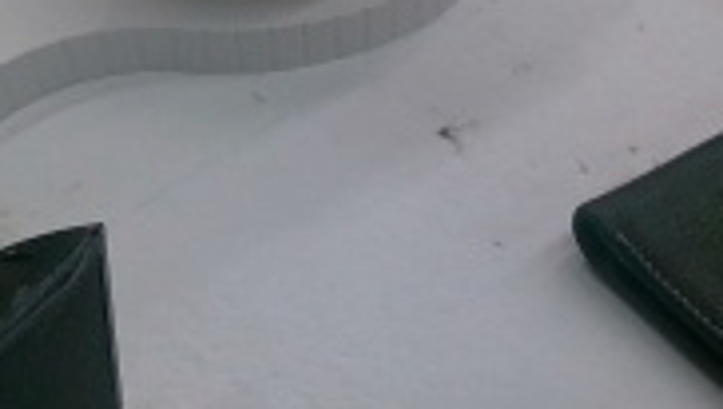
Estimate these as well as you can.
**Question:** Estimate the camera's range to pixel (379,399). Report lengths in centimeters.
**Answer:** 18.5 centimeters.

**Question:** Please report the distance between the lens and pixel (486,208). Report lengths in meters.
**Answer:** 0.227 meters.

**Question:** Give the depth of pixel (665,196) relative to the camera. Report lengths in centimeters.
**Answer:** 20.9 centimeters.

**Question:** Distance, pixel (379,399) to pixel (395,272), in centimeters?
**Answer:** 3.7 centimeters.

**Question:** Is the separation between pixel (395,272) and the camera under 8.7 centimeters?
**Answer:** No.

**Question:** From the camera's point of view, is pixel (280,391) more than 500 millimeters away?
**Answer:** No.

